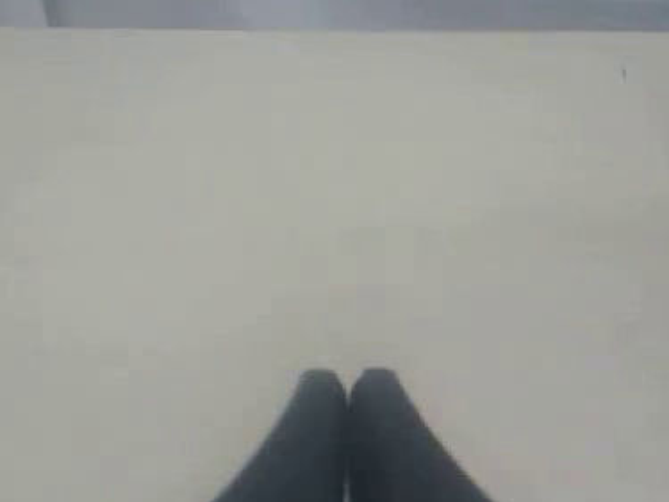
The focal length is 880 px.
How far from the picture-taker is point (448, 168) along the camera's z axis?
0.529 m

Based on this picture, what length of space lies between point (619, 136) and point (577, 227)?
0.115 metres

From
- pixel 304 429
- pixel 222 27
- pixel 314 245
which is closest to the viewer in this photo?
pixel 304 429

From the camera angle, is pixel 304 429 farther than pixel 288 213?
No

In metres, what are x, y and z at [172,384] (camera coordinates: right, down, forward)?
(-0.070, 0.058, 0.383)

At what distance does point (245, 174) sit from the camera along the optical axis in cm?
52.3

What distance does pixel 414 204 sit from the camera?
49.7 cm

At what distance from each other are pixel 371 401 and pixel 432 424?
0.266 meters

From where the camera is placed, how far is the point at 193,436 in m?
0.361

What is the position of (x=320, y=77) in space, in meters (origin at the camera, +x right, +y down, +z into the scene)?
(-0.010, -0.125, 0.631)

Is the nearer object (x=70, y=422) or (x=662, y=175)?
(x=70, y=422)

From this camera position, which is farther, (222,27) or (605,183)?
(222,27)

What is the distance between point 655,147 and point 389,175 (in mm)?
173

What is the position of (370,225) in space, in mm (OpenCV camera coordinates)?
(20, -14, 481)

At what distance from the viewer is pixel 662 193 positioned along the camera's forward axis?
19.93 inches

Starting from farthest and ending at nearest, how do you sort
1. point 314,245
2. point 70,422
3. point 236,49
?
point 236,49 > point 314,245 > point 70,422

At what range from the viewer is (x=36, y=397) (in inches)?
14.92

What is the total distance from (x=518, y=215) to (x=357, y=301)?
11.9 centimetres

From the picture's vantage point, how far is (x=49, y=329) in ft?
1.355

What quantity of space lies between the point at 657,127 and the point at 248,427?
1.171 feet

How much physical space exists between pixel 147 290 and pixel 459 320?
153mm

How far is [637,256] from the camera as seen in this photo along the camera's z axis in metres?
0.459

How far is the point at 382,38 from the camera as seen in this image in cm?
68.9
